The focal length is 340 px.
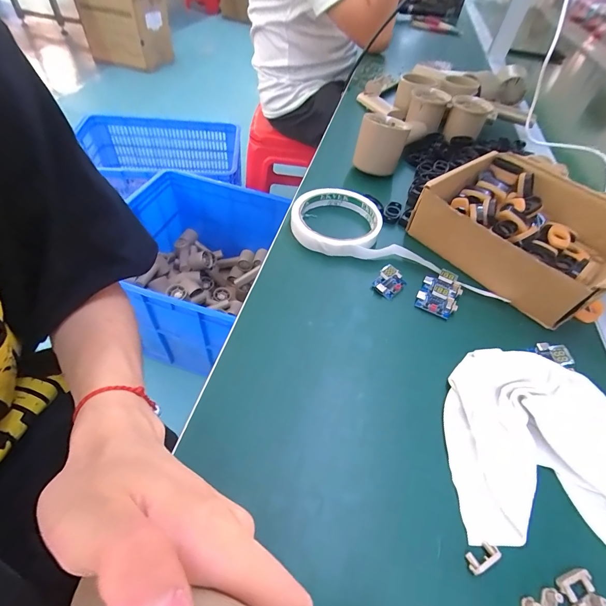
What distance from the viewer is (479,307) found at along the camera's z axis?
0.297m

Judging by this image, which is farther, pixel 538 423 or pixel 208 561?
pixel 538 423

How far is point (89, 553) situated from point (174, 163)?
1.553m

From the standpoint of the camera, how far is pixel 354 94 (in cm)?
59.6

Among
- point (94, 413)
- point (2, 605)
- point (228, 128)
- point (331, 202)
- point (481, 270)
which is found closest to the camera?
point (94, 413)

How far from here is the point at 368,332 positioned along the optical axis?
271 millimetres

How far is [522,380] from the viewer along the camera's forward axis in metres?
0.230

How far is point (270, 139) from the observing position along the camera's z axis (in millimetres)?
1031

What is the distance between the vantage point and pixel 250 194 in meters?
1.005

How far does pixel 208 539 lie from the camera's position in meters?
0.117

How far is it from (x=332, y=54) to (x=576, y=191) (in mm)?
756

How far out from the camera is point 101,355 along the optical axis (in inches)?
9.15

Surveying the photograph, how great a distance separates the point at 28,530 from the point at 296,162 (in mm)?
1004

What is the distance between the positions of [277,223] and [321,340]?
79.9 cm

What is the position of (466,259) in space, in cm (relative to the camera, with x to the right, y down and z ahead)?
(15.3, -4.0, 31.5)

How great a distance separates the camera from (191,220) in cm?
112.7

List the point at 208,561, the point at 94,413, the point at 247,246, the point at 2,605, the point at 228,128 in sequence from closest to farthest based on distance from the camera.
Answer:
1. the point at 208,561
2. the point at 94,413
3. the point at 2,605
4. the point at 247,246
5. the point at 228,128

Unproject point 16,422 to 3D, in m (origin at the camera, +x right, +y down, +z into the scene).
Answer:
(-0.228, 0.095, 0.268)

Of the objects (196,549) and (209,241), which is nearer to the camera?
(196,549)

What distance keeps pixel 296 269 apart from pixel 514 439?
211mm

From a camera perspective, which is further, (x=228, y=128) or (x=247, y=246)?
(x=228, y=128)

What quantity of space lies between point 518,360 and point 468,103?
40.9 centimetres

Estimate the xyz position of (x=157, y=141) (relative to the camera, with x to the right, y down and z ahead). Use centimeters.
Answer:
(-58.6, -64.9, 135.7)
